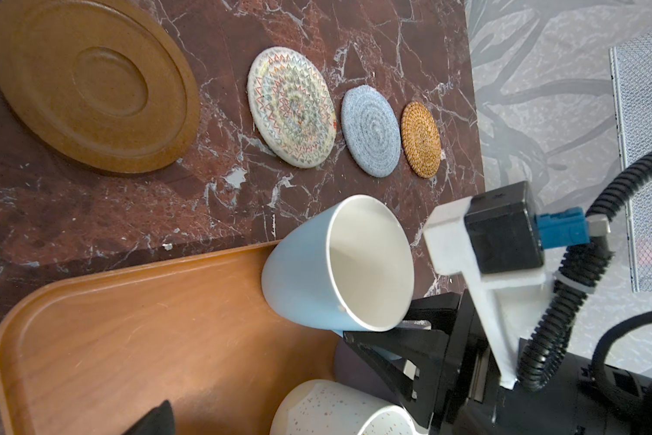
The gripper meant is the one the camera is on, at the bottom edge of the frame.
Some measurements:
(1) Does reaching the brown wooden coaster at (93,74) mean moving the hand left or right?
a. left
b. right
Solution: a
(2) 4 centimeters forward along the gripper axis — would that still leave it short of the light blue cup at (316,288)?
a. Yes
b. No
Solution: a
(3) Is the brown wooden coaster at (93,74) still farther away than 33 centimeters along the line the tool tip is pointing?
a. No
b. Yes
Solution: a
